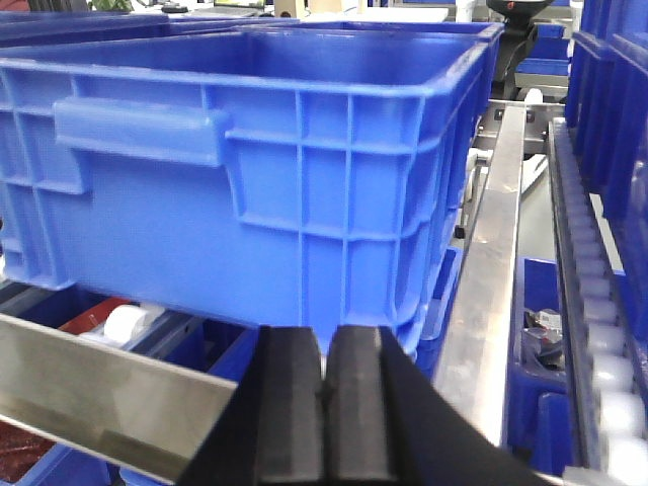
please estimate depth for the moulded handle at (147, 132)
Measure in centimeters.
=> 26.7 cm
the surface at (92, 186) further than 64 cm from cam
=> no
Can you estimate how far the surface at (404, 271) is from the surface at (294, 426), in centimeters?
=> 22.7 cm
